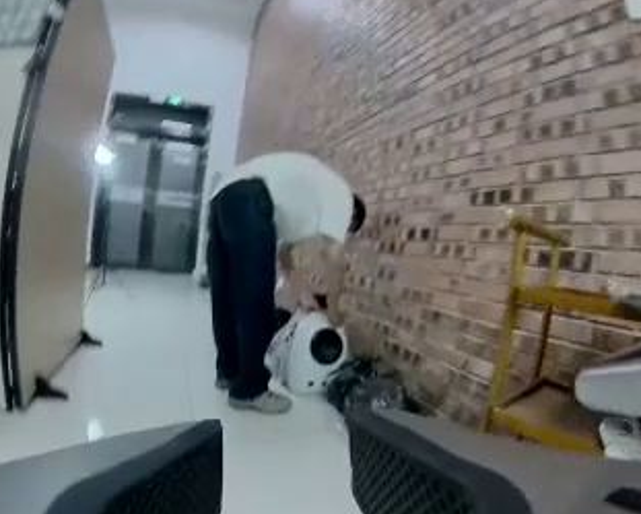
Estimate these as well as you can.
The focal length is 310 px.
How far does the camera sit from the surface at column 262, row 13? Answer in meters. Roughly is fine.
approx. 4.6 metres
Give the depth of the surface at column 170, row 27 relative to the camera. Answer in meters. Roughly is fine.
approx. 4.4 metres
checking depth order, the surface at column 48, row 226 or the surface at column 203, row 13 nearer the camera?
the surface at column 48, row 226
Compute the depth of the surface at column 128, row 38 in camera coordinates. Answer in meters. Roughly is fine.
approx. 4.2 metres
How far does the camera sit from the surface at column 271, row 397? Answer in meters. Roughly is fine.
approx. 1.2 metres
